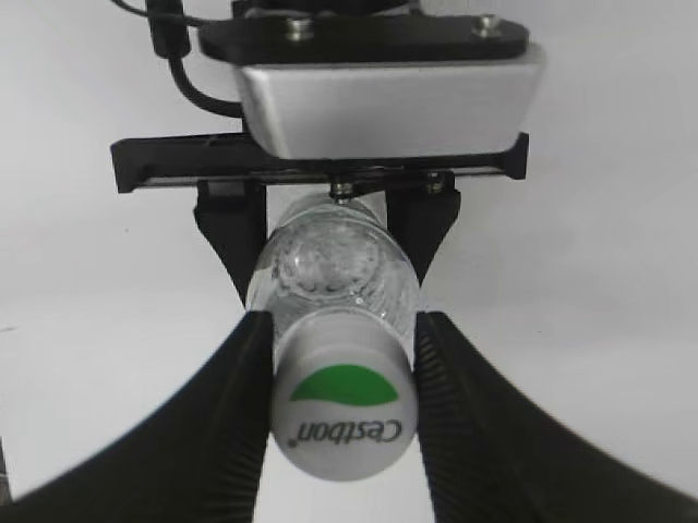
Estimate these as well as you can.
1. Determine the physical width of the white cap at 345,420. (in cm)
2.7 cm
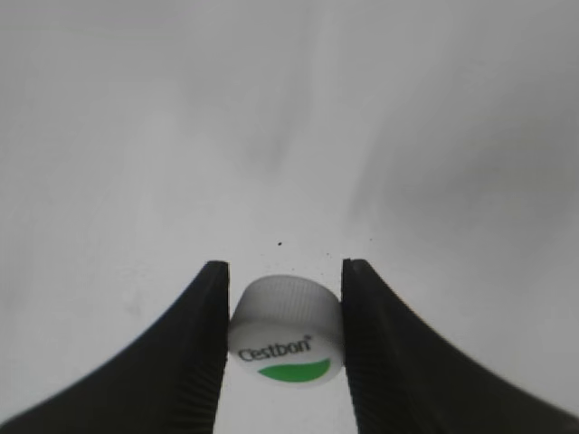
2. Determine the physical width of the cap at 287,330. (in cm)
2.8 cm
